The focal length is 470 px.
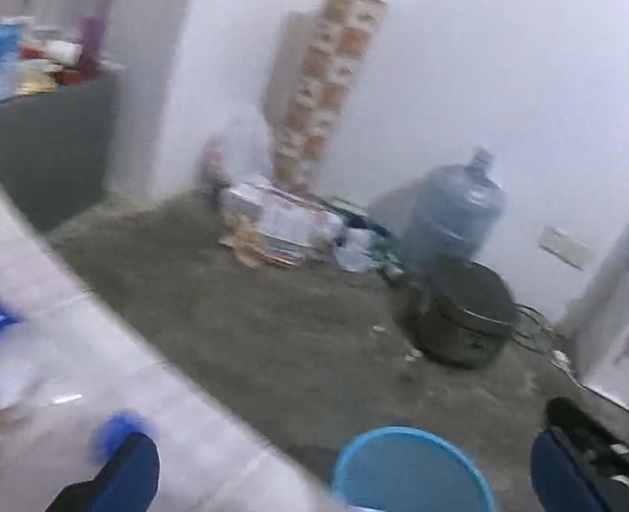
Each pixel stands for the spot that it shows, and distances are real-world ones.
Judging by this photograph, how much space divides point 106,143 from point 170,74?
10.44 inches

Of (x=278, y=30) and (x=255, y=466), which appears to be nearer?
(x=255, y=466)

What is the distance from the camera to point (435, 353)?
3.815 feet

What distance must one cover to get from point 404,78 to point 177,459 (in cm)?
143.9

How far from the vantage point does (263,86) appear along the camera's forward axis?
161.1cm

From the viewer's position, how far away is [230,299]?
1145 millimetres

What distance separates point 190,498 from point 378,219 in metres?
1.513

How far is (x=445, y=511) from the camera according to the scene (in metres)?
0.649

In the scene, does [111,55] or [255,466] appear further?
[111,55]

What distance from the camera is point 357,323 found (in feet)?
3.967

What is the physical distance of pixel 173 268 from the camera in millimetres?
1176

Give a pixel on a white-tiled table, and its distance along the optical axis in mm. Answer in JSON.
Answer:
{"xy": [191, 508], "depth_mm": 230}

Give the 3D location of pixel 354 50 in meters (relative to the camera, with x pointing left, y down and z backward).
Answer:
(-0.119, -0.663, -1.394)

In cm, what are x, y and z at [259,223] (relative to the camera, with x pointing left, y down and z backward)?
(16.0, -9.6, -135.9)

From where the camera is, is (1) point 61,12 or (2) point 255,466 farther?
(1) point 61,12

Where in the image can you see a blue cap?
(115, 432)

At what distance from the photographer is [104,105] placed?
1132mm

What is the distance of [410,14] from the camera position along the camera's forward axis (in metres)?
1.361

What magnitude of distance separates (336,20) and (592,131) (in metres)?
0.867
